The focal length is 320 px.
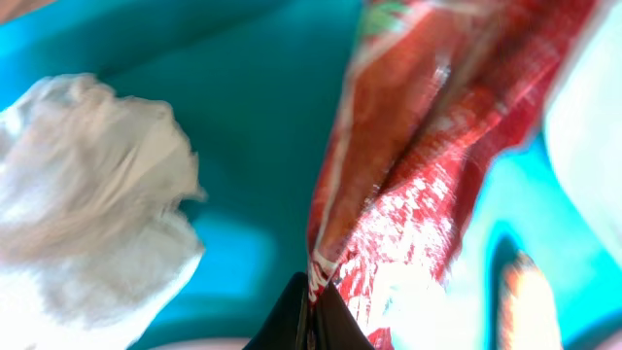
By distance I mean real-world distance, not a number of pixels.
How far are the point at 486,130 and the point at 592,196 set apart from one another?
52 mm

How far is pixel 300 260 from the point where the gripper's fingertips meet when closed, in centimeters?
2.1

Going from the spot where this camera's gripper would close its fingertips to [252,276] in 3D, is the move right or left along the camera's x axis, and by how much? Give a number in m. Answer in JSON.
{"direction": "left", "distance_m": 0.022}

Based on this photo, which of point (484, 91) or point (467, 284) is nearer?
point (484, 91)

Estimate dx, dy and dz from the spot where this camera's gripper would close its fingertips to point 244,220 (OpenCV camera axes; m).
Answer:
(-0.022, -0.019, 0.012)

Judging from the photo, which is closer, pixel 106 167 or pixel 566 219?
pixel 106 167

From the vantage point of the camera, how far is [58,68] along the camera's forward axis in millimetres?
76

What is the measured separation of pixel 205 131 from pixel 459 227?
0.082 meters

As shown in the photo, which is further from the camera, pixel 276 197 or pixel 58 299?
pixel 276 197

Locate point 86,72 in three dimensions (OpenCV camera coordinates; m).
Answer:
(-0.057, -0.026, 0.080)

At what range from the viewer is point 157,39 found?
0.076 m

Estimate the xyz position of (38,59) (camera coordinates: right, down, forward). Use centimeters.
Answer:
(-6.3, -2.7, 7.2)

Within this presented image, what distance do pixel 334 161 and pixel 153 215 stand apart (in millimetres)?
48

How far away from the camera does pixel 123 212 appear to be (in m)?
0.067

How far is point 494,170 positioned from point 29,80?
0.124 metres

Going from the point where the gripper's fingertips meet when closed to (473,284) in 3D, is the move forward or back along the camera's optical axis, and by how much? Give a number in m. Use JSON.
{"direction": "forward", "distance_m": 0.018}

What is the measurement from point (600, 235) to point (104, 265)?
0.500 feet

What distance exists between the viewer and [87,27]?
0.068 meters

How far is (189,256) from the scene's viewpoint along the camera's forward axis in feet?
0.294

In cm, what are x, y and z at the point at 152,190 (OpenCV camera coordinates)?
(-3.4, 0.3, 6.8)

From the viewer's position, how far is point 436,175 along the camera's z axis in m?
0.087

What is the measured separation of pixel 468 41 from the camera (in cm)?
7.5

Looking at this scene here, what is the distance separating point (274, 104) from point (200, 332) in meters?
0.106

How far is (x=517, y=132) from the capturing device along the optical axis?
0.084 metres

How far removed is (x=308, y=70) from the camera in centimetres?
8.4
